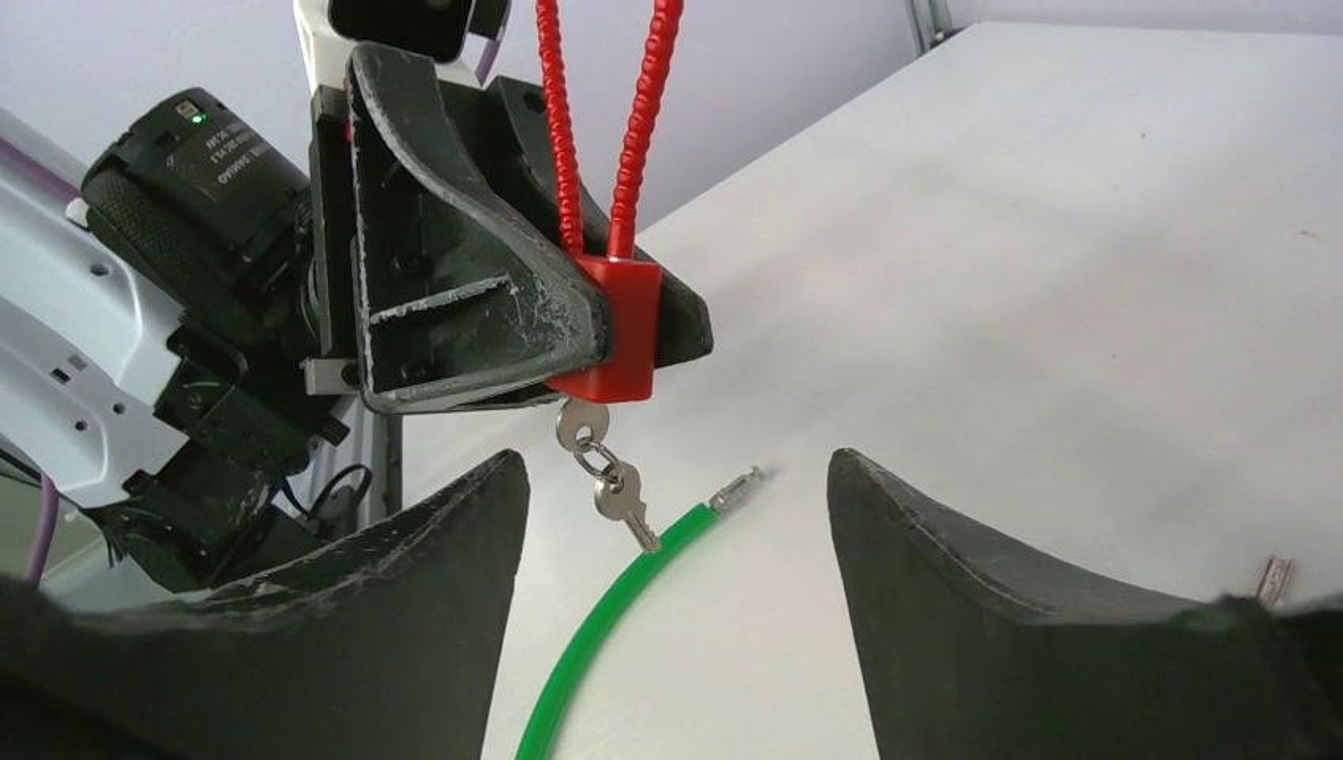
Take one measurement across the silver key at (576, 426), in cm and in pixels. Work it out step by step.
Actual size ≈ 1.2 cm
Endpoints: (556, 421), (605, 433)
Size in pixels = √((605 − 556)² + (433 − 421)²) = 50 px
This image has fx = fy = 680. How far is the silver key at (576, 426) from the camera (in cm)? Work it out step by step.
Distance = focal length × actual size ÷ size in pixels = 680 × 1.2 ÷ 50 = 16.3 cm
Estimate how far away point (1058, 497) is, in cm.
29.2
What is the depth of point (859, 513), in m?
0.12
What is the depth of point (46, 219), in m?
0.26
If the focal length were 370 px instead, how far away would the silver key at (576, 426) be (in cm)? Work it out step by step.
Distance = focal length × actual size ÷ size in pixels = 370 × 1.2 ÷ 50 = 8.9 cm
